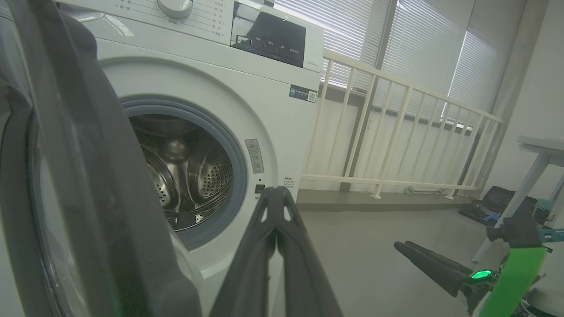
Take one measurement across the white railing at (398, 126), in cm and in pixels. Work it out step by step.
True span ≈ 83.3 cm
Edge pixels: (374, 196), (414, 83)
Apparent span = √((414 − 374)² + (196 − 83)²) = 120 px
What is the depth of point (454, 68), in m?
1.630
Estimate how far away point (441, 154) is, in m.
1.709
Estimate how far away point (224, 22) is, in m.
0.366
